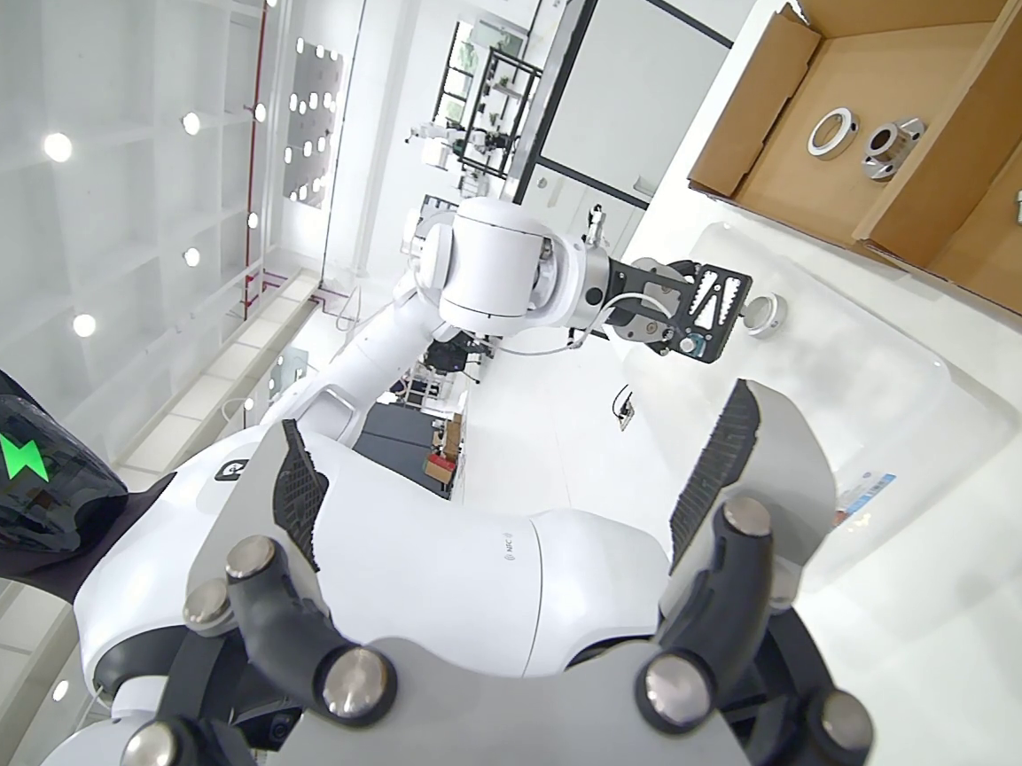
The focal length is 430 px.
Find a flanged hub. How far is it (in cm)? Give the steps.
Location: (893, 148)
Edge pixels: (868, 176), (907, 118)
Size in the image = √((907 − 868)² + (176 − 118)²) = 70 px
True size ≈ 5.4 cm
Depth = focal length × true size / size in the image = 430 × 5.4 / 70 = 33.2 cm
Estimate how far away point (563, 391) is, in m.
3.088
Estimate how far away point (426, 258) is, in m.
0.345
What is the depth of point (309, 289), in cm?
699.8
